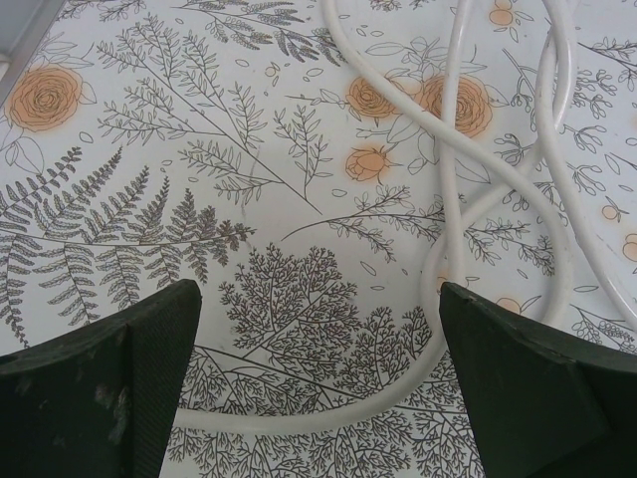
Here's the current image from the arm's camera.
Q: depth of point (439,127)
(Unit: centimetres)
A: Approx. 18.8 cm
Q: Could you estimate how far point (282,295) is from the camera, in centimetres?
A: Approx. 17.6 cm
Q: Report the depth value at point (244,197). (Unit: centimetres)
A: Approx. 18.9 cm
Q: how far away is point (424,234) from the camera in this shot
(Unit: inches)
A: Approx. 7.1 in
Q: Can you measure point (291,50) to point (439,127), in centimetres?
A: Approx. 9.2 cm
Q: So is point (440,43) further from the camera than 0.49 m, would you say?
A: No
